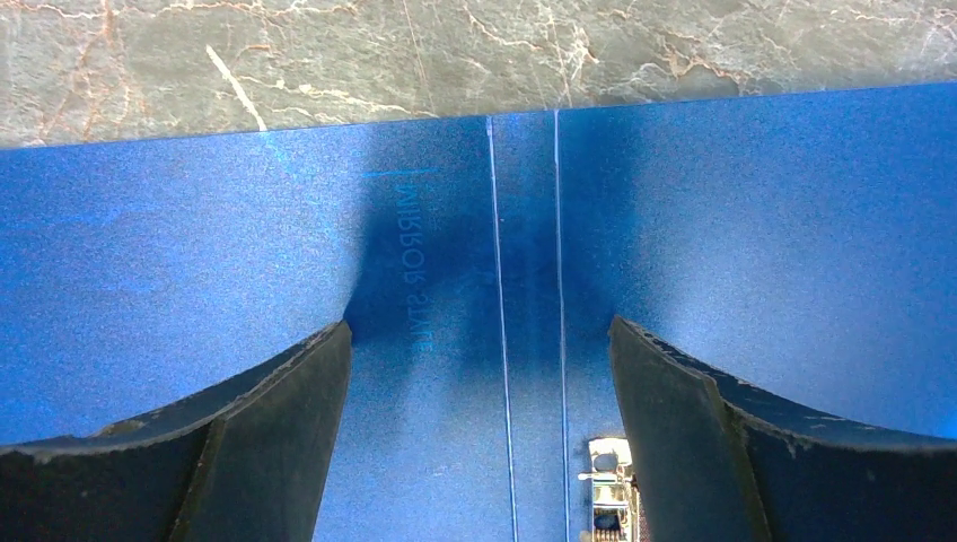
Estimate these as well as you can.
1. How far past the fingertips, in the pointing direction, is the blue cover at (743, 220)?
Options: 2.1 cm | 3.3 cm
2.1 cm
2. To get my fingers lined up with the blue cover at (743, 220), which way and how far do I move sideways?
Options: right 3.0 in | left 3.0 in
right 3.0 in
